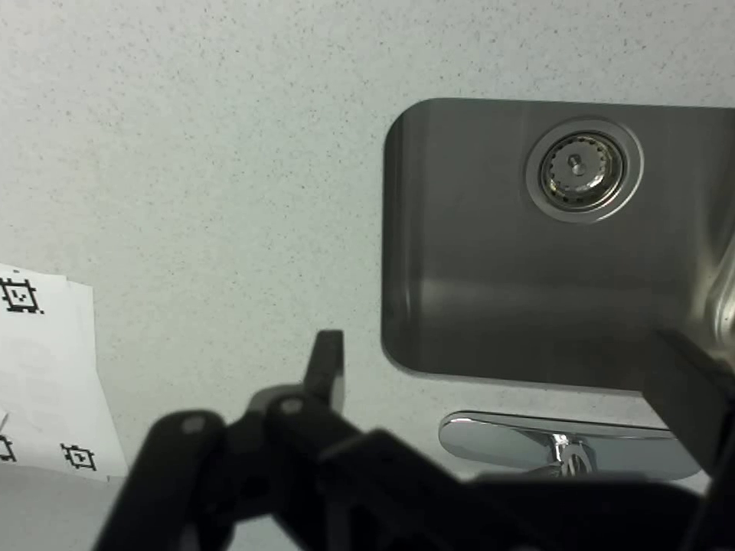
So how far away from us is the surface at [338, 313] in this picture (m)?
0.516 m
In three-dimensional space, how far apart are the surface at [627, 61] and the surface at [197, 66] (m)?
0.306 m
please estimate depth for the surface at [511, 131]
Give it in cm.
56.5 cm
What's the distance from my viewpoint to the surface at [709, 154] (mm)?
553 mm
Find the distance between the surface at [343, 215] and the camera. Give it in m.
0.465 m
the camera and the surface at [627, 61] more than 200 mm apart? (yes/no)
yes
